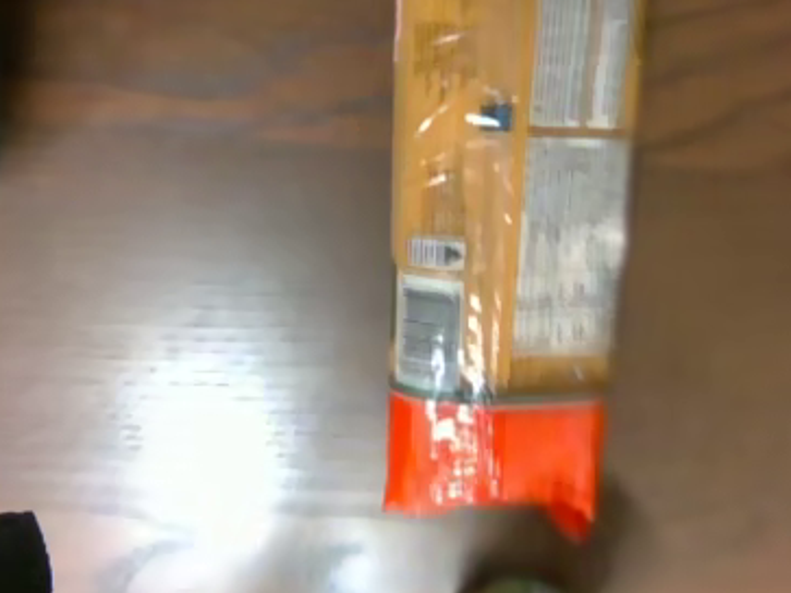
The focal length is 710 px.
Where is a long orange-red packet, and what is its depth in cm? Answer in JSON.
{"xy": [519, 35], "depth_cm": 23.2}
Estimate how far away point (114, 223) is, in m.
0.281
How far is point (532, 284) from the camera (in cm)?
26.1
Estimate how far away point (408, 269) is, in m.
0.262
